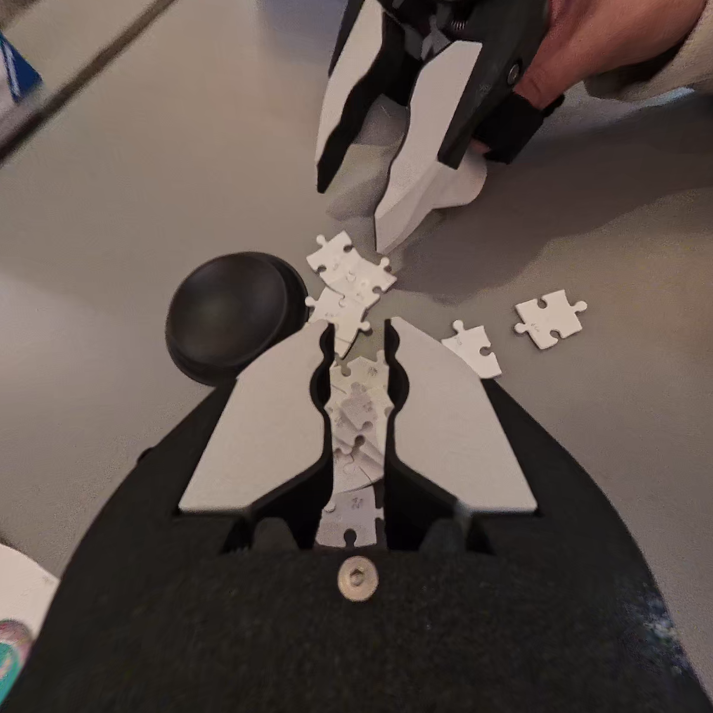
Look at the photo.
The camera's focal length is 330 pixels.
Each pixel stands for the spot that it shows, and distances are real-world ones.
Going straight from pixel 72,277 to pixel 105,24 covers 32 centimetres.
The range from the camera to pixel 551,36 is 14 centimetres.
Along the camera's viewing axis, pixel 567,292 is 18 centimetres out.
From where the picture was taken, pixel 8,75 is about 30 centimetres away.
